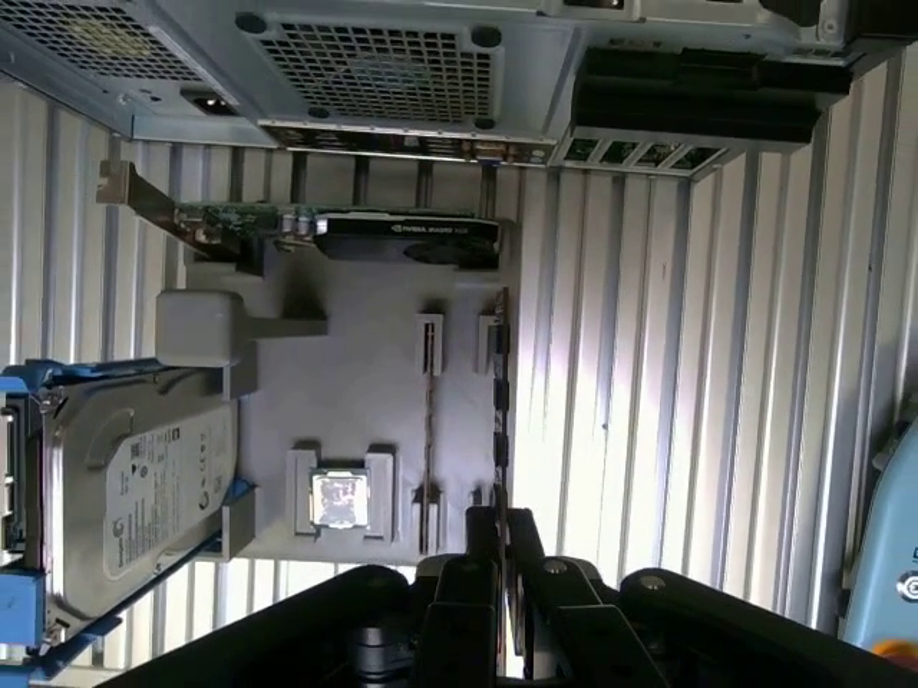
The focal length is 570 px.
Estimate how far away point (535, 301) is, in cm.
34.7
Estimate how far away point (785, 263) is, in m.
0.34
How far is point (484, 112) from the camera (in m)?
0.26
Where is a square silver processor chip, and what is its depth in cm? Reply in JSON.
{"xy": [339, 495], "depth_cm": 34.1}
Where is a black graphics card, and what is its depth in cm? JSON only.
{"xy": [461, 242], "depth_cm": 27.8}
